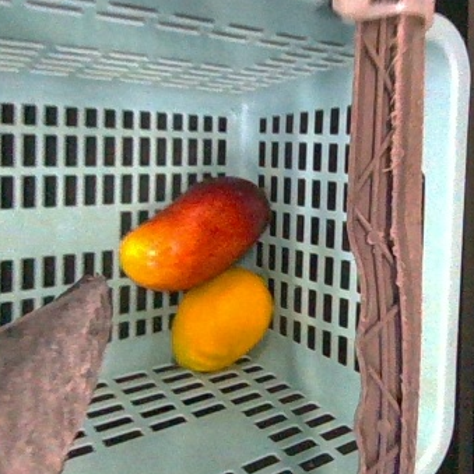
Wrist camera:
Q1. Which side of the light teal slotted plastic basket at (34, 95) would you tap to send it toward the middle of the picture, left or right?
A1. left

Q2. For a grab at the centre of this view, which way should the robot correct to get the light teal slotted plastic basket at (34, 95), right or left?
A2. left

